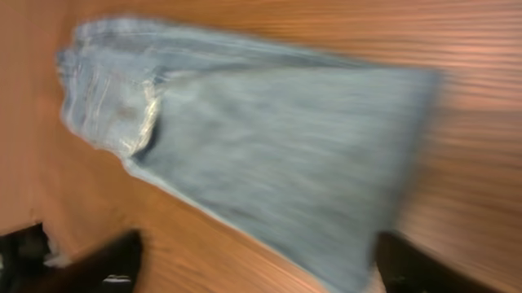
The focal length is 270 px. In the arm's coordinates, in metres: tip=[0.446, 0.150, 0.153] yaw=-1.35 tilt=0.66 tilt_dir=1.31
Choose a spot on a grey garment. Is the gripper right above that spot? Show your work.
Grey garment: at (267, 127)
Where the gripper would land: (366, 166)
Gap right in the image ≈ -0.103 m
Gap up in the image ≈ 0.029 m
Image right, in the arm's axes = (cos(yaw), sin(yaw)) = (cos(-1.35), sin(-1.35)) = (0.219, -0.976)
Image up, in the arm's axes = (-sin(yaw), cos(yaw)) = (0.976, 0.219)
Move = gap right × image right + gap up × image up = -0.103 × (0.219, -0.976) + 0.029 × (0.976, 0.219) = (0.006, 0.107) m
Goal = tip + move = (0.446, 0.150) + (0.006, 0.107) = (0.452, 0.257) m
Length of the move = √(0.006² + 0.107²) = 0.107 m
Lined up (within 0.02 m)? 0.107 ≥ 0.02, so no
